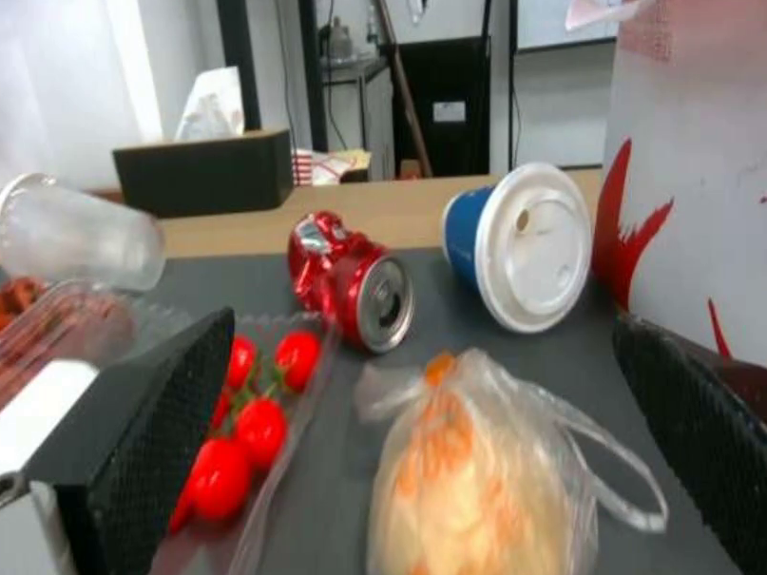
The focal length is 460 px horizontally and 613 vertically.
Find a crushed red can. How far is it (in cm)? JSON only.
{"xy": [348, 277], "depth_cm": 32.3}
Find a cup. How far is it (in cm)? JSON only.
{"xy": [53, 232], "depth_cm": 44.1}
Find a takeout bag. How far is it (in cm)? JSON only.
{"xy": [715, 241], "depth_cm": 22.8}
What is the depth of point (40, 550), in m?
0.061
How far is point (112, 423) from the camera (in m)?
0.077
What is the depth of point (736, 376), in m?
0.087
